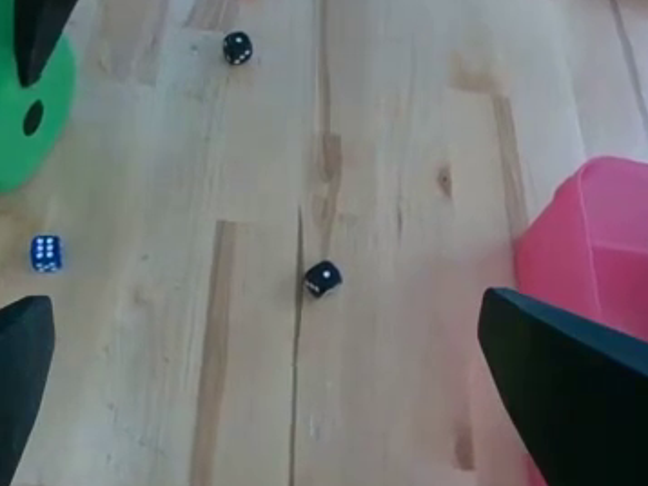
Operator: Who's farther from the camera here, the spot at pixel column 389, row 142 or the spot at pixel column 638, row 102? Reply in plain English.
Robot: The spot at pixel column 638, row 102 sits farther back.
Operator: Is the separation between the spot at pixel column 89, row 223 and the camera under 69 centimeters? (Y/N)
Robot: Y.
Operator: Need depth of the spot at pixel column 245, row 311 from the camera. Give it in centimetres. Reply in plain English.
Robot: The camera is 29.1 centimeters from the spot at pixel column 245, row 311.
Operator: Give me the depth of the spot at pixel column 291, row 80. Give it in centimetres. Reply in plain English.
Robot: I'd estimate 35.6 centimeters.
